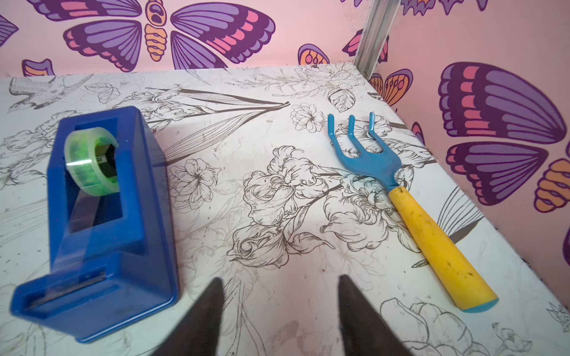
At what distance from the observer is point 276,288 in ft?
0.515

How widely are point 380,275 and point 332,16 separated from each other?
0.409 metres

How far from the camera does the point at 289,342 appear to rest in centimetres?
13.8

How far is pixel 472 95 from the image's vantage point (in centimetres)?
25.6

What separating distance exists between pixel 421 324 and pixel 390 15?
444 mm

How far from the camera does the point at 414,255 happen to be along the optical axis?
0.584 feet

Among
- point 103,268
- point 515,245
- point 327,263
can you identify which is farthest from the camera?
point 515,245

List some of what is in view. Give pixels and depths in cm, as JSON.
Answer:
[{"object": "tape dispenser", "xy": [142, 222], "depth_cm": 13.4}, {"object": "garden fork", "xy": [432, 234], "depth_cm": 16.9}]

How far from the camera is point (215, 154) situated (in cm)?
23.9

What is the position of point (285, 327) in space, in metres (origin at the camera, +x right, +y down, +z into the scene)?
(0.003, 0.102, 0.142)

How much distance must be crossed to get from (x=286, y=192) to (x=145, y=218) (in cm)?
12.4

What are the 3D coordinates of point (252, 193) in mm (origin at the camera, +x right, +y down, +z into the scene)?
(-29, 18, 209)

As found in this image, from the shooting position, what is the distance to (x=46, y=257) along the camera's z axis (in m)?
0.163

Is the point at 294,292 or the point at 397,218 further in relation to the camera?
the point at 397,218

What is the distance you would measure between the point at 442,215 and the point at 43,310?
299 millimetres

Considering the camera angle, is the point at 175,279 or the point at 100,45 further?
the point at 100,45

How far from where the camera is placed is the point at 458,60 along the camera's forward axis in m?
0.267

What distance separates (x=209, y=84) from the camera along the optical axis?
0.334 meters
